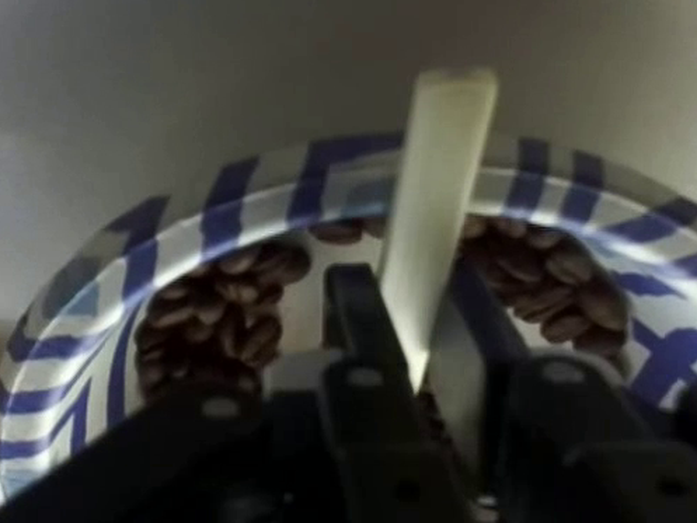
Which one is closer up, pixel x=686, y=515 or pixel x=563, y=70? Pixel x=686, y=515
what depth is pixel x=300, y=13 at About 0.165 m
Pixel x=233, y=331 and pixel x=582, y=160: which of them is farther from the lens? Pixel x=233, y=331
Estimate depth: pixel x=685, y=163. About 0.192 m
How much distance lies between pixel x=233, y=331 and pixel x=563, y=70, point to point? About 0.075 m
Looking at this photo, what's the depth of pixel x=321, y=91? About 0.177 m
